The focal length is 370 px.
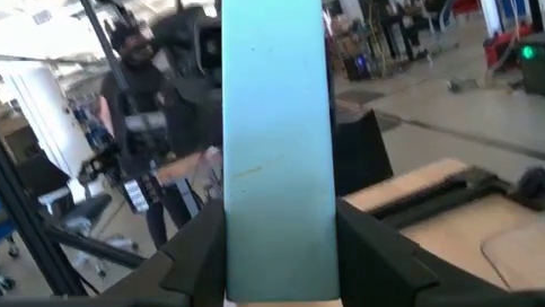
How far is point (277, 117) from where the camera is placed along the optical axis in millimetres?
100

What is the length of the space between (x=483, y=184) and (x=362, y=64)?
5.53 metres

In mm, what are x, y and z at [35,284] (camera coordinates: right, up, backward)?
(-2125, -1180, -3114)

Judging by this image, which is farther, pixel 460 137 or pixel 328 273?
pixel 460 137

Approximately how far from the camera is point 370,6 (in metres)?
5.53

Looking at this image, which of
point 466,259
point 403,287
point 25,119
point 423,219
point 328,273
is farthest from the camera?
point 25,119

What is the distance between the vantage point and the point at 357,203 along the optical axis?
2.469 feet

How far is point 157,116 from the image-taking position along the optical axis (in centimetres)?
29.7

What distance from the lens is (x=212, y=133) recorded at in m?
0.28

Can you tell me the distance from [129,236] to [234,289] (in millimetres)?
3329

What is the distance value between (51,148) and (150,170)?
291.3 centimetres

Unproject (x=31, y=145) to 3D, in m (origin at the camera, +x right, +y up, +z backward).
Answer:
(-2.851, 0.100, -4.106)

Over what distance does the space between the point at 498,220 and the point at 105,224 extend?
3.65 m

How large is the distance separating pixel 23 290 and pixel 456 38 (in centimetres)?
652.0

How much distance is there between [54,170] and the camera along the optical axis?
9.473 ft

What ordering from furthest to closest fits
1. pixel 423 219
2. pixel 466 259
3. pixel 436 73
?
1. pixel 436 73
2. pixel 423 219
3. pixel 466 259

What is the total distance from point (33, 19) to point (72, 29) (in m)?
0.43

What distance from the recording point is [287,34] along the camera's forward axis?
0.336ft

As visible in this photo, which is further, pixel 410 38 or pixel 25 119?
pixel 410 38

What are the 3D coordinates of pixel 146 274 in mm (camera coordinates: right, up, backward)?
(-22, -21, -62)

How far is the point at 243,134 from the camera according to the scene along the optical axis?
0.327 ft

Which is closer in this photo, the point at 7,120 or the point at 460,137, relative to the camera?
the point at 460,137

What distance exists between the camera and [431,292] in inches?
2.33
